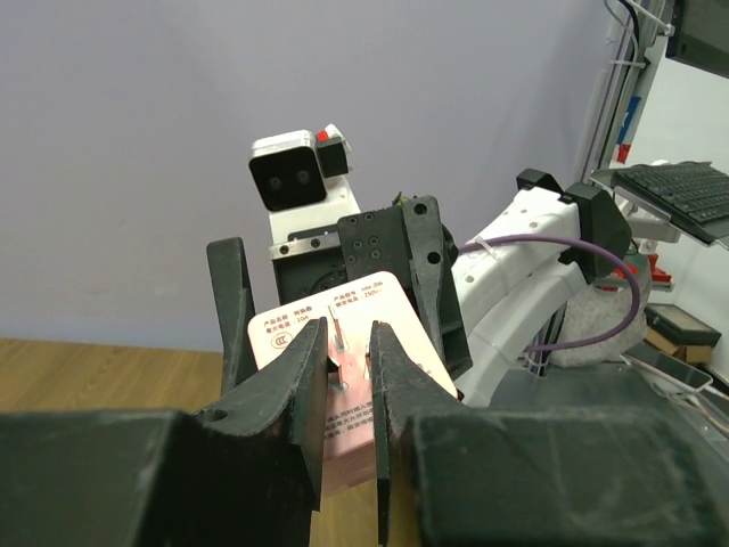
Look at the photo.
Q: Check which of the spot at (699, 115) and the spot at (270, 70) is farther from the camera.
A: the spot at (699, 115)
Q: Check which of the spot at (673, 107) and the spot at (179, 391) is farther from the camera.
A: the spot at (673, 107)
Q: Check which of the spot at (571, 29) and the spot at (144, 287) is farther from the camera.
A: the spot at (144, 287)
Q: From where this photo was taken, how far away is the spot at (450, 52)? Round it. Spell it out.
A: twenty-five inches
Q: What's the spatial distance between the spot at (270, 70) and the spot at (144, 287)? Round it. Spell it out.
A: sixteen inches
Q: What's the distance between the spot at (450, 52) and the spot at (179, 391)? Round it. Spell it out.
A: twenty-five inches
